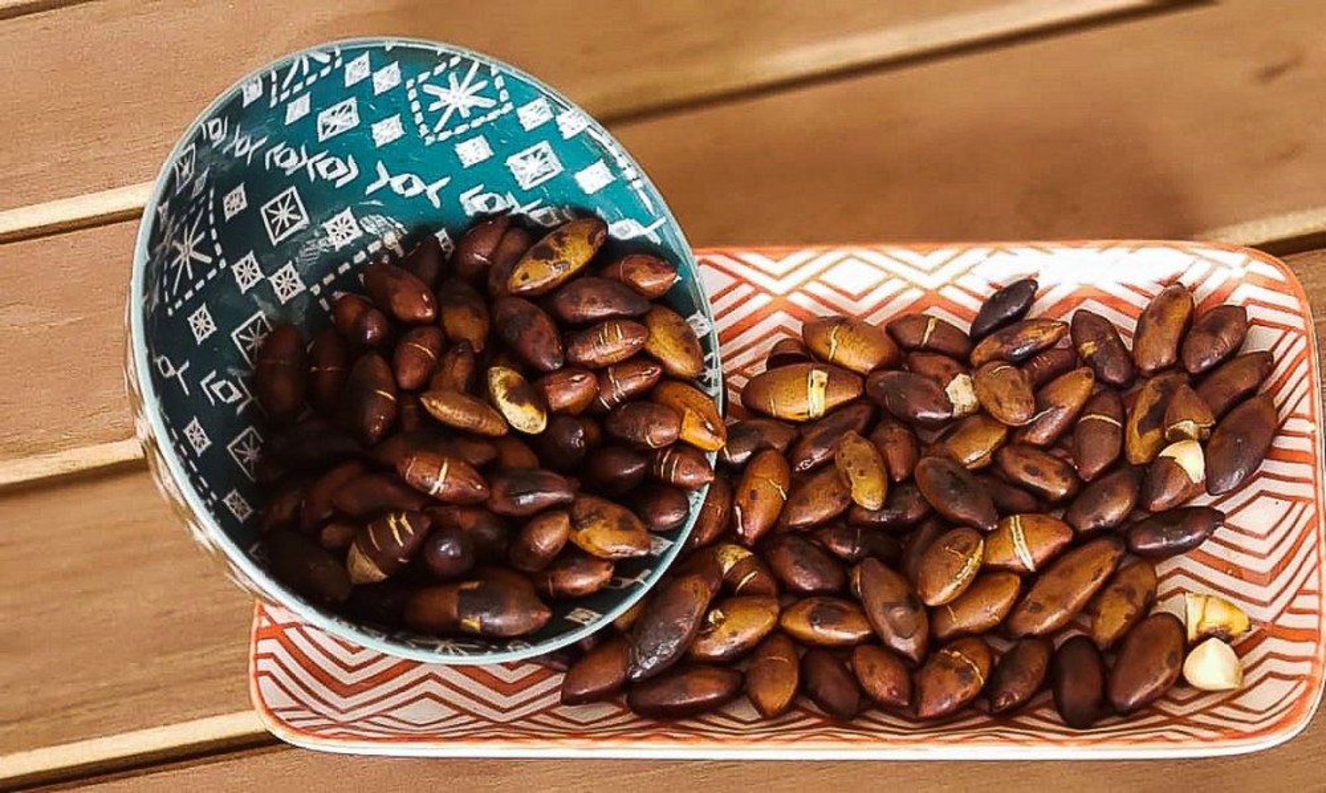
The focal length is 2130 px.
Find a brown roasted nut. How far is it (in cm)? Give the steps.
Position in the image: (476, 609)
Endpoints: (405, 608), (550, 610)
Size in the image = √((550 - 405)² + (610 - 608)²) = 145 px
Real size ≈ 3.3 cm
Depth = focal length · real size / size in the image = 2130 · 3.3 / 145 = 48.5 cm
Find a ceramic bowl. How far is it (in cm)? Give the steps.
Position in the image: (313, 240)
Endpoints: (180, 596), (504, 65)
Size in the image = √((504 - 180)² + (596 - 65)²) = 622 px
Real size ≈ 15.0 cm
Depth = focal length · real size / size in the image = 2130 · 15.0 / 622 = 51.4 cm
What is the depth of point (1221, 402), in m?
0.533
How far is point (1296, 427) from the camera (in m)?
0.530
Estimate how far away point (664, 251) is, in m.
0.533
